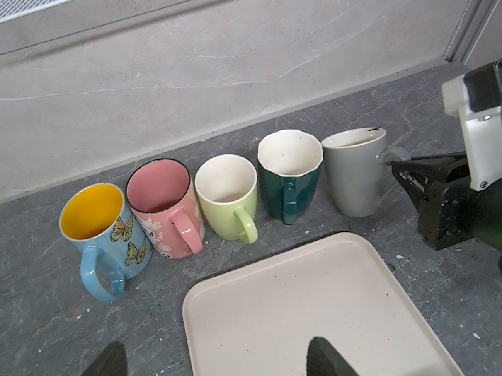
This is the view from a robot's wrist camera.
**Exchanging the pale green mug at <226, 177> with the blue butterfly mug at <85, 222>, does the pale green mug at <226, 177> travel toward the image's left or right side?**
Left.

**Which way, right or left in the image, would the grey mug at <359, 153> be shoved if the blue butterfly mug at <85, 222> were pushed straight into it?**
Right.

**Suppose the pink mug at <160, 189> gets towed away from the grey mug at <359, 153>. Which side of the pink mug at <160, 189> is at the front, right or left?**
Left.

**Turning the photo upside down by flipping it top to bottom, on which side would the pink mug at <160, 189> appear, right or left?**
Left.

